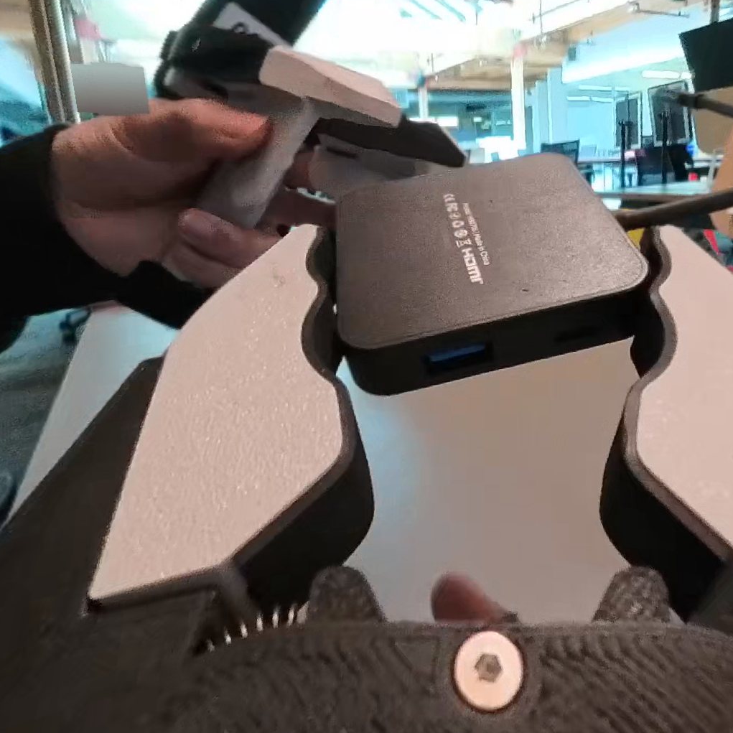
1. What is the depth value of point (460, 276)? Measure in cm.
10.8 cm.
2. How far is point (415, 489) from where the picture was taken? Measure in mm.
318 mm.
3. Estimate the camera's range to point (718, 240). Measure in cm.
298.7 cm.
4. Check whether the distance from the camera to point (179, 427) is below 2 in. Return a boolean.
False
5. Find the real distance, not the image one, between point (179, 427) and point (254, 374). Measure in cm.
1.2 cm.
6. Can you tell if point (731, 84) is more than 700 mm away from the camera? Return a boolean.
True
